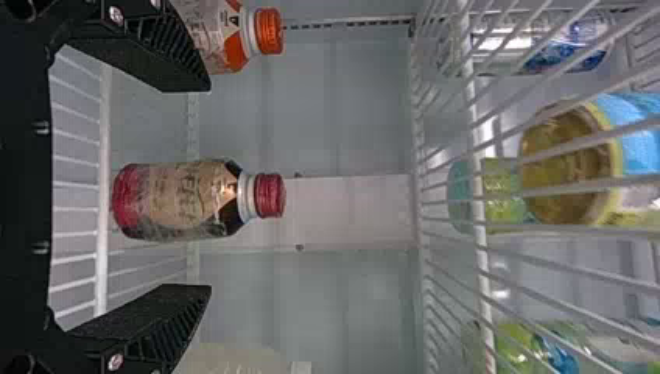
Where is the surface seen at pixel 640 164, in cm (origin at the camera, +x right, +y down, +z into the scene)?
(11.6, -0.8, 12.7)

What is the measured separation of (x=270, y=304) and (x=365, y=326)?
124mm

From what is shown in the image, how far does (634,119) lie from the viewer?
13.3 centimetres

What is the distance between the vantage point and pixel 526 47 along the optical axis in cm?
28.4

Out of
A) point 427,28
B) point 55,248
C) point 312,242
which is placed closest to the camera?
point 55,248

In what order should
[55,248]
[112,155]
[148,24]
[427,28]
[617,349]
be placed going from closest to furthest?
[148,24] → [55,248] → [617,349] → [112,155] → [427,28]

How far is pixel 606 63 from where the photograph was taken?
0.441m

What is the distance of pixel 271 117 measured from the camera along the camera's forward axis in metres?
0.445

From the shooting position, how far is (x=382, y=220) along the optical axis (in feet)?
1.388

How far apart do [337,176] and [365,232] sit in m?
0.079

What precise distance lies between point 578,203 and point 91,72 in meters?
0.322

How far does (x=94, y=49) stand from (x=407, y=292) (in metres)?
0.404

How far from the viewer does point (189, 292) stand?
16.2 cm

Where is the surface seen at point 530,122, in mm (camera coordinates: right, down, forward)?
(98, -32, 169)

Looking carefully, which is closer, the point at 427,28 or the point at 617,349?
the point at 617,349

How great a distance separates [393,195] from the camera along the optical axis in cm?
42.3

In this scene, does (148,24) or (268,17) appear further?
(268,17)

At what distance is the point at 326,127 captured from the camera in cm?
44.2

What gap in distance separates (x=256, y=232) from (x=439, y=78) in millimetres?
279

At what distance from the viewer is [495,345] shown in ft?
0.785

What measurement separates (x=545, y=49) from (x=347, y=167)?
0.243 meters

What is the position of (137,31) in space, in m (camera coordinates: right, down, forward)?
(-0.070, -0.055, 0.119)

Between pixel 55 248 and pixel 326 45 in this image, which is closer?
pixel 55 248
